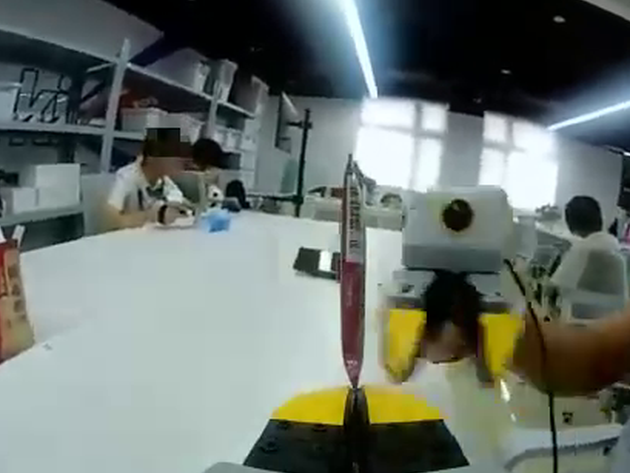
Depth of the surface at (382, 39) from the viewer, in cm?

319.5 centimeters

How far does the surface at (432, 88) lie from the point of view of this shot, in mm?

4372 millimeters

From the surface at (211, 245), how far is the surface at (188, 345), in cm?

67.6 centimeters

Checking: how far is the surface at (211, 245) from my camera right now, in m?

1.114 meters

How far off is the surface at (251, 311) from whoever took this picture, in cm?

63.2 centimeters

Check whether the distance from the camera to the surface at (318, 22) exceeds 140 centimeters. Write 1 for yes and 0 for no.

1

